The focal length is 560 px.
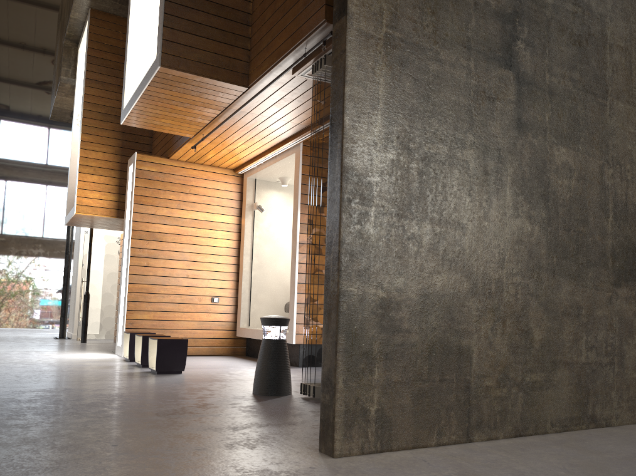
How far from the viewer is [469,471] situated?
101 inches

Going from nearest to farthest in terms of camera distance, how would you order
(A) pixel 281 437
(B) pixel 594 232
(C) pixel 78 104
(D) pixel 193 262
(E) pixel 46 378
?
(A) pixel 281 437, (B) pixel 594 232, (E) pixel 46 378, (D) pixel 193 262, (C) pixel 78 104

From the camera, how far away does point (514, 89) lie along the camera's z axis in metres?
3.65

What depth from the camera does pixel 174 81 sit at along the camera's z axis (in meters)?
5.82

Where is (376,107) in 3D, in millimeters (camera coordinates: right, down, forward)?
(320, -714, 3076)

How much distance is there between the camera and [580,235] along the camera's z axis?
3.85m

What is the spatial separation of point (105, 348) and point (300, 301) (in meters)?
4.34

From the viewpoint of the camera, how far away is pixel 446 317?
318 cm

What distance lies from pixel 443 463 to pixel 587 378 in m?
1.60

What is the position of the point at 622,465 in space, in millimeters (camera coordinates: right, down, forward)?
(1548, 1158, 2774)

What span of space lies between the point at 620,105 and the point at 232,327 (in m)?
6.46

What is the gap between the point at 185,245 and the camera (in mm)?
8725

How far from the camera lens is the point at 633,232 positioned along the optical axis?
164 inches

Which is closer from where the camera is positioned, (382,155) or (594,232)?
(382,155)

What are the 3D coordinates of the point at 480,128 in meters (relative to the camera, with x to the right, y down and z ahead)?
(1.00, -0.68, 3.46)

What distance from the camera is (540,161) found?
3.71 m

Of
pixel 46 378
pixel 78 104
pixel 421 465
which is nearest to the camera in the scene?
pixel 421 465

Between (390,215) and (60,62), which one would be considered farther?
(60,62)

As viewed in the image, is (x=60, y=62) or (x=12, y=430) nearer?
(x=12, y=430)

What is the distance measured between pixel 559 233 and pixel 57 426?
3.40 m

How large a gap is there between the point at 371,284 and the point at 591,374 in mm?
1922

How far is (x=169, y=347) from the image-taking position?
610 centimetres

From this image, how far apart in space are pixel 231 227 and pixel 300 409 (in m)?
5.38
